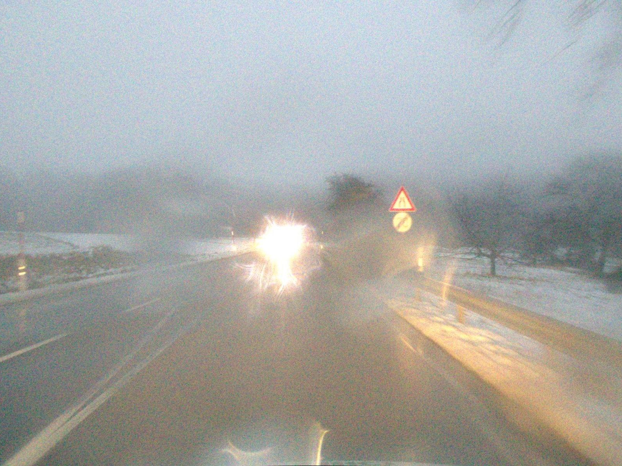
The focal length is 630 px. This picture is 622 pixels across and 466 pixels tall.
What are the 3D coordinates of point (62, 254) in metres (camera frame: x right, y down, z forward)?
(-11.94, 1.01, 30.16)

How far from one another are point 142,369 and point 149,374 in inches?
10.6

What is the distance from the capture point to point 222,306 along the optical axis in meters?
13.0

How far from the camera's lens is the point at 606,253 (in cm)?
5226

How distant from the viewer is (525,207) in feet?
144

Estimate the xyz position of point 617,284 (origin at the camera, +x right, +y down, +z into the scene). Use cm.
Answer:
(1519, 242, 3102)

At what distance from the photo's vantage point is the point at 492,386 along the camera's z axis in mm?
6536

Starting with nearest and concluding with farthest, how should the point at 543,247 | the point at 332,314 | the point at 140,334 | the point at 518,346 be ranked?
the point at 518,346 < the point at 140,334 < the point at 332,314 < the point at 543,247

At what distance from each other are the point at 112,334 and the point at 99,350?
1.54 m

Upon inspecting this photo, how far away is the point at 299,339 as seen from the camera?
364 inches

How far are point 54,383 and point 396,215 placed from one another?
13.5 meters

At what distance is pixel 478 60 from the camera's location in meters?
5.79

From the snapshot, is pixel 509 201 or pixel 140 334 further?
pixel 509 201

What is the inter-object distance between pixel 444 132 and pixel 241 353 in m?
12.1

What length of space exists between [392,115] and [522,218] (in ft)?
96.1

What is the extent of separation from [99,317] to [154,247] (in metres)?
35.6

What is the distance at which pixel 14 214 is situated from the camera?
706 inches

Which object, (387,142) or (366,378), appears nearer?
(366,378)

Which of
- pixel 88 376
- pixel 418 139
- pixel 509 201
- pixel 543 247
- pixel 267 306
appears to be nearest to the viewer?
pixel 88 376

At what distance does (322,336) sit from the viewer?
9399 mm

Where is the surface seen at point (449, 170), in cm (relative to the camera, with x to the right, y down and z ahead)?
(405, -174, 1838)

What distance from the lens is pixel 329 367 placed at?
7317mm

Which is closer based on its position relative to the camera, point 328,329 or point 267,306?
point 328,329
